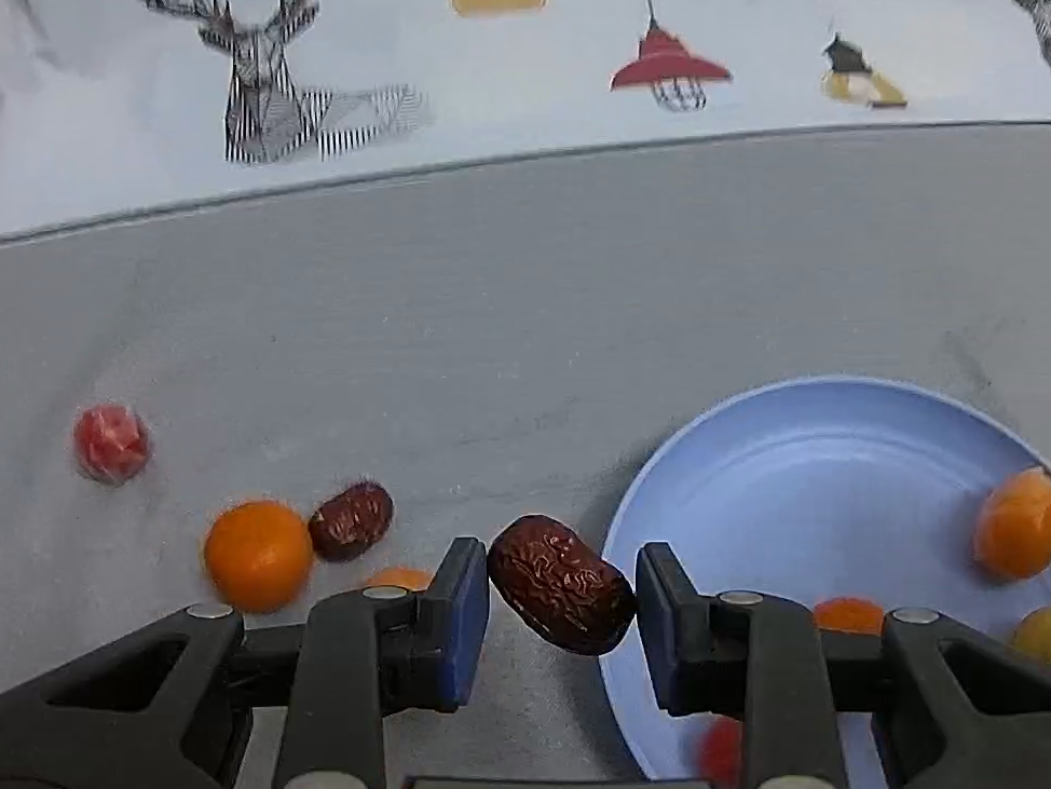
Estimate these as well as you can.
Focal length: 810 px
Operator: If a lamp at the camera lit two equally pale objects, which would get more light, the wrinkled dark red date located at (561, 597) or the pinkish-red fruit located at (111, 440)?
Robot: the wrinkled dark red date
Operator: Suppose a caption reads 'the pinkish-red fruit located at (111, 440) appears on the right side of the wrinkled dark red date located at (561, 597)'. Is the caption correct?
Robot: no
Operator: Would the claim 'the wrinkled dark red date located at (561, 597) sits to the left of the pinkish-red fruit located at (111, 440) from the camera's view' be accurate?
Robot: no
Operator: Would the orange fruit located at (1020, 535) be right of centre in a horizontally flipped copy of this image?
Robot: no
